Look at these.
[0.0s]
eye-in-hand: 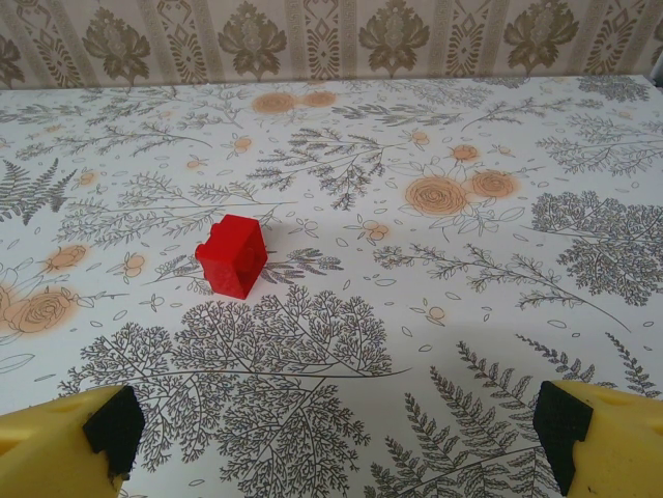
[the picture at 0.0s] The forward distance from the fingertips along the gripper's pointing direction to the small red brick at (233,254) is eleven centimetres.
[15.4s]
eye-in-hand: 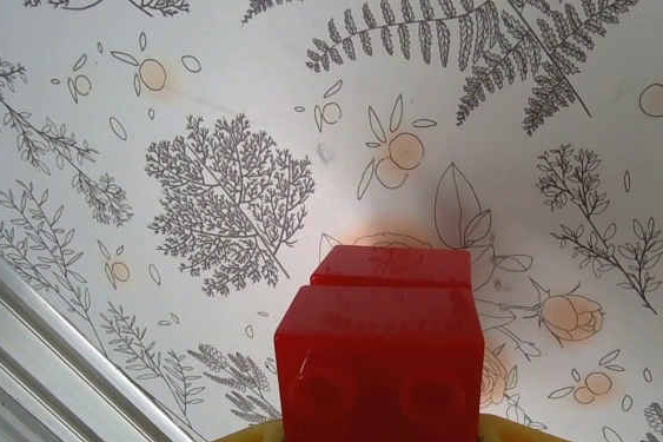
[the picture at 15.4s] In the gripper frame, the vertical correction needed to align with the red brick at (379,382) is two centimetres up.
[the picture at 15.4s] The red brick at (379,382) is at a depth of seven centimetres.
